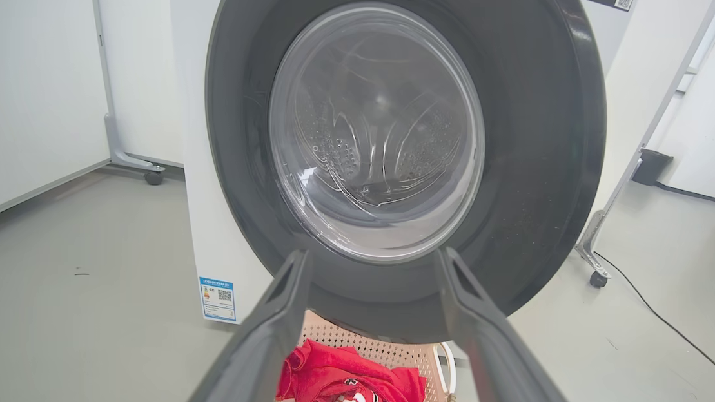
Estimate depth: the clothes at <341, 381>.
about 47.0 cm
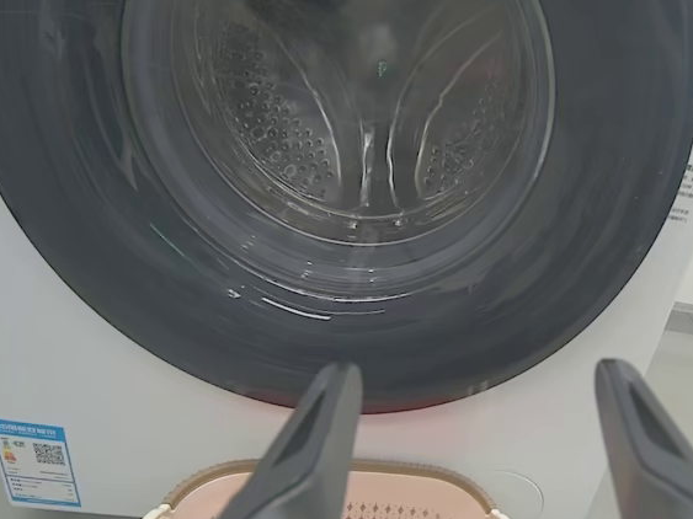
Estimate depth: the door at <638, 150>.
about 36.4 cm
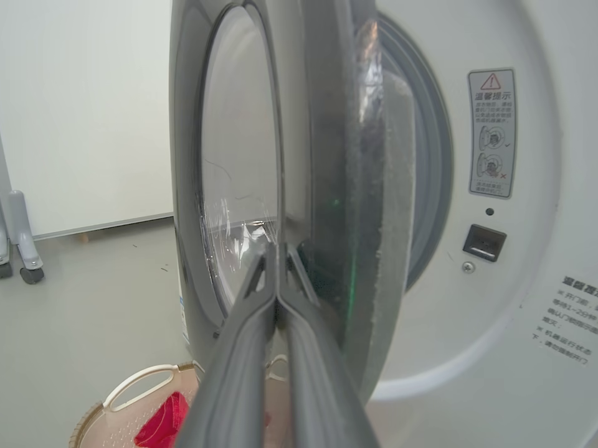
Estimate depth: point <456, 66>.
about 21.5 cm
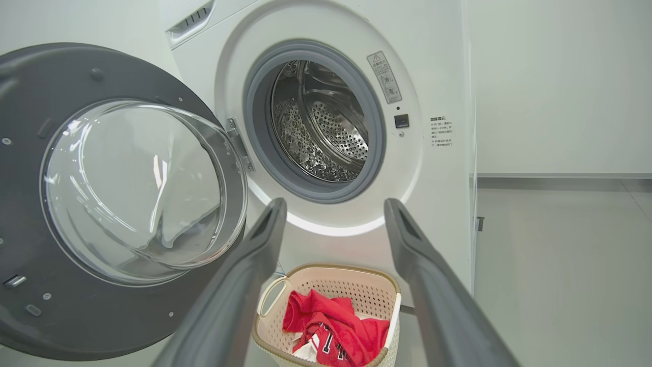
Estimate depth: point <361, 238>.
about 55.3 cm
